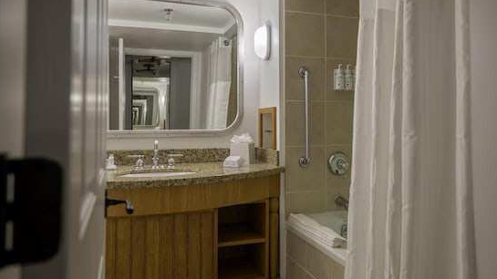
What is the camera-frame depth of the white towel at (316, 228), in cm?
225.0
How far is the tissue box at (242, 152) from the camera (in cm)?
270.3
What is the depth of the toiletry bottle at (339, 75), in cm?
263.1
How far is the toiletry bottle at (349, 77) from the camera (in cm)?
264.6
